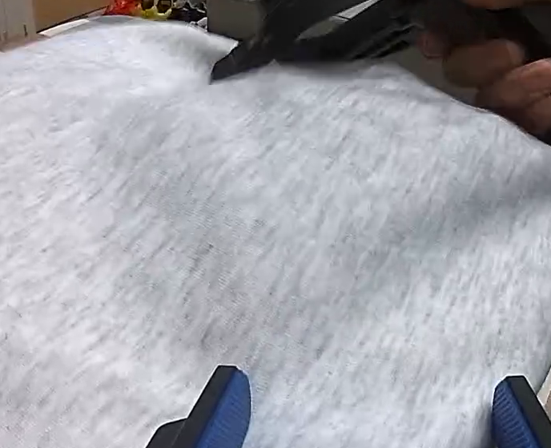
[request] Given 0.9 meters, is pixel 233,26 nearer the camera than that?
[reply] Yes
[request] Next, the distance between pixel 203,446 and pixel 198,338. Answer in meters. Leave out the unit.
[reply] 0.052
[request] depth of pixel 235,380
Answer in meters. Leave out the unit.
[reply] 0.107
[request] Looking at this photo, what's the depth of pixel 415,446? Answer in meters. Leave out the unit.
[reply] 0.102
